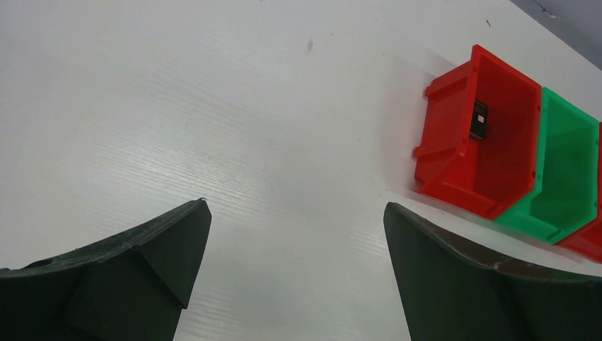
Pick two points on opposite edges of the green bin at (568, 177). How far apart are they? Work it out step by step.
Actual span ≈ 18.4 cm
Edges: (537, 239), (584, 112)
Span in the image = √((584 - 537)² + (239 - 112)²) = 135 px
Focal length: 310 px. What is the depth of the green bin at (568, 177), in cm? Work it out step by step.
Depth = focal length · actual span / span in the image = 310 · 18.4 / 135 = 42.3 cm
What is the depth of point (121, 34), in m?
0.286
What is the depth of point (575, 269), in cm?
48.3
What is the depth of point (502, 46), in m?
0.491
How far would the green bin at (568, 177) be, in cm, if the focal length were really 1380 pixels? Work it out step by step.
Depth = focal length · actual span / span in the image = 1380 · 18.4 / 135 = 188.1 cm
